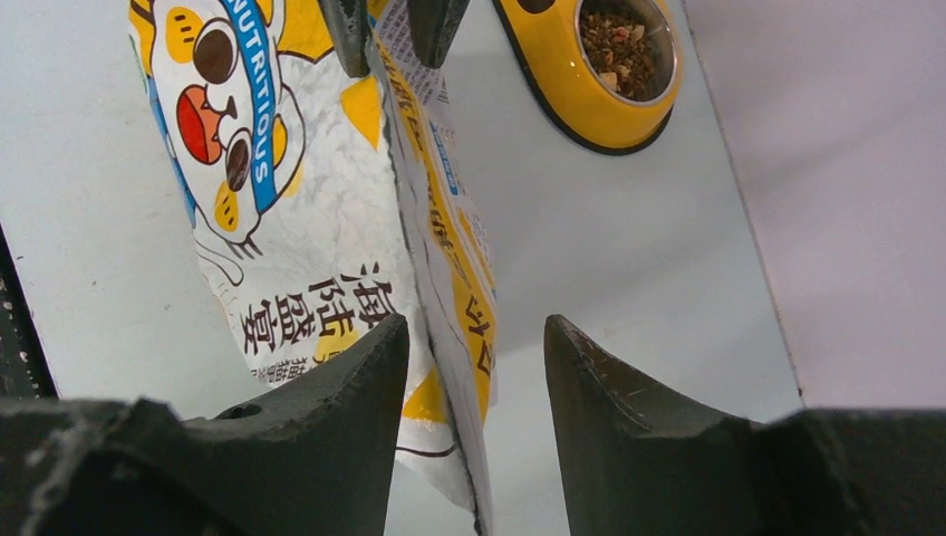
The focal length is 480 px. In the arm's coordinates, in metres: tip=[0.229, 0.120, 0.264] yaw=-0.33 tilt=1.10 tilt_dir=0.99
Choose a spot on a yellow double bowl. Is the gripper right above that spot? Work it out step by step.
Yellow double bowl: at (613, 123)
Going straight down, the gripper lands at: (456, 327)
Offset right in the image: about 0.265 m
Offset up in the image: about 0.221 m
Image right, in the arm's axes = (cos(yaw), sin(yaw)) = (cos(-0.33), sin(-0.33)) = (0.946, -0.324)
Image up, in the arm's axes = (-sin(yaw), cos(yaw)) = (0.324, 0.946)
Move = offset right * image right + offset up * image up = 0.265 * (0.946, -0.324) + 0.221 * (0.324, 0.946) = (0.322, 0.123) m
Goal = tip + move = (0.229, 0.120) + (0.322, 0.123) = (0.551, 0.243) m
Distance to move = sqrt(0.322^2 + 0.123^2) = 0.345 m
Lined up (within 0.02 m)? 0.345 >= 0.02, so no
